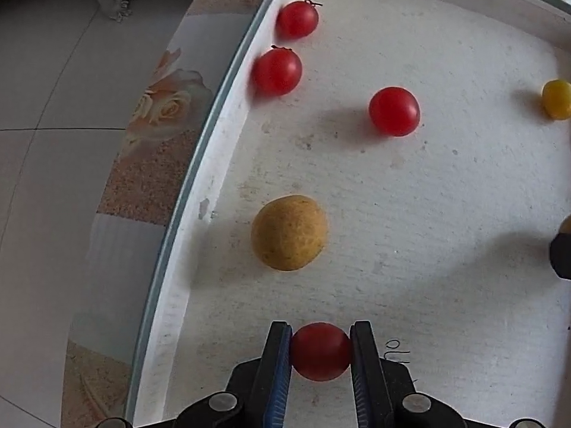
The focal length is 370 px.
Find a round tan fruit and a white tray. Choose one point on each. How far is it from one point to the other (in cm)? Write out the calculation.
Round tan fruit: pixel (290, 227), depth ≈ 12.3 cm
White tray: pixel (445, 220), depth ≈ 14.9 cm
Offset in the image plane ≈ 6.3 cm
Depth offset = 14.9 − 12.3 = 2.6 cm
Distance = √(offset in the image plane² + depth offset²) = √(6.3² + 2.6²) = 6.8 cm
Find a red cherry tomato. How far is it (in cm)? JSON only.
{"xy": [319, 348], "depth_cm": 11.4}
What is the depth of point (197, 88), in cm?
16.7
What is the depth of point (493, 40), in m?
0.178
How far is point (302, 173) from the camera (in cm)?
15.3
